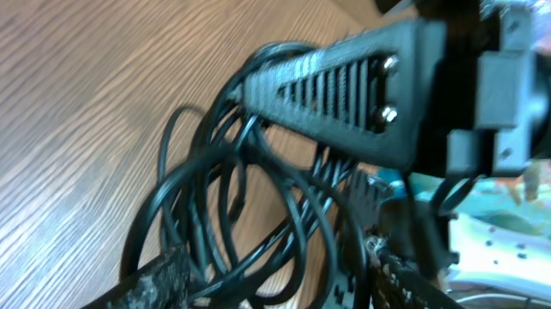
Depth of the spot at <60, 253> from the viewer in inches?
approximately 11.9 in
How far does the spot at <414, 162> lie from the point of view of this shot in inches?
approximately 5.1 in
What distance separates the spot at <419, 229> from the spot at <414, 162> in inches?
approximately 8.3 in
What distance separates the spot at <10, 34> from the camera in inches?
approximately 14.1 in
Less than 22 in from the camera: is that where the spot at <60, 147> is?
yep
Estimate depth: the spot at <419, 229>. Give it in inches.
approximately 12.1 in
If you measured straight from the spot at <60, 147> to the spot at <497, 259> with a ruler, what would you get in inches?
approximately 18.1 in
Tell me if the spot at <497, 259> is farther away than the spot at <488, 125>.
yep
